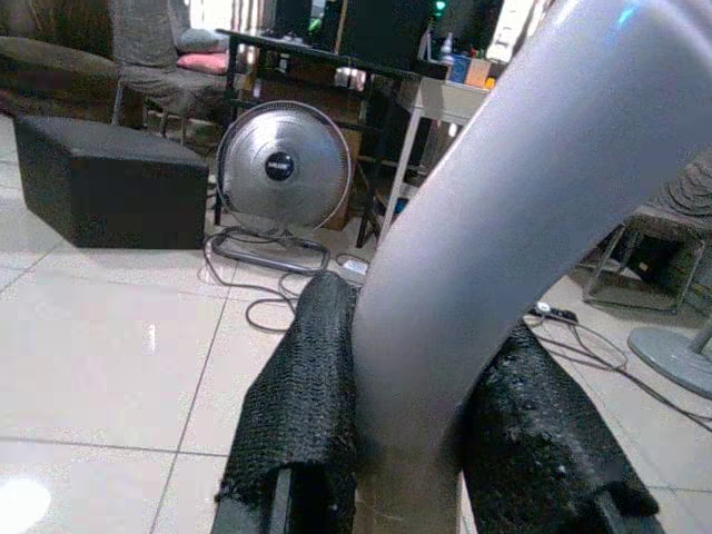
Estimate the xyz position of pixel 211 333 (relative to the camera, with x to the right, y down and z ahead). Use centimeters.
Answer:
(-34.0, 16.6, 105.8)

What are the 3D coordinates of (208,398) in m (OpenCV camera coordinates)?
(-0.291, 0.268, 0.885)

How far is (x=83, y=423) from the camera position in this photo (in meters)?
0.782

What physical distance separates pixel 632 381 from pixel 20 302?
5.136ft

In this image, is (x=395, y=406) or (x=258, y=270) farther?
(x=258, y=270)

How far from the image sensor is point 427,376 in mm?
64

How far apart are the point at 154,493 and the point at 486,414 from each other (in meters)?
0.802

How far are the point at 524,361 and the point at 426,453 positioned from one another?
21 mm

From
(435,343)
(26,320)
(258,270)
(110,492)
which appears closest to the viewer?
(435,343)

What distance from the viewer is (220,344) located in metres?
1.030

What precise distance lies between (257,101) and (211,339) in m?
0.793

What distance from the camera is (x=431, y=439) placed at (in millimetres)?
68

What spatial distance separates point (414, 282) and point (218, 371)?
96.8cm

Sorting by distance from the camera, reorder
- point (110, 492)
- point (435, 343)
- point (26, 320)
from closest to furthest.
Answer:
point (435, 343) → point (110, 492) → point (26, 320)

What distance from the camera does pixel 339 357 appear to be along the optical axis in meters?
0.067

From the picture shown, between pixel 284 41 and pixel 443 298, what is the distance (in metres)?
1.475

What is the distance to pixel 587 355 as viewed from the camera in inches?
52.32

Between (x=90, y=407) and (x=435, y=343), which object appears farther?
(x=90, y=407)

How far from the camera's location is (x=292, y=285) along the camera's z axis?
1336mm

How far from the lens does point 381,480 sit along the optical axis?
0.237 ft

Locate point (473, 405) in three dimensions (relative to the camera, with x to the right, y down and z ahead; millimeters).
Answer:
(17, 21, 65)

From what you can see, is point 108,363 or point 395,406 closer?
point 395,406

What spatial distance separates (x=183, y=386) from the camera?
2.948 feet
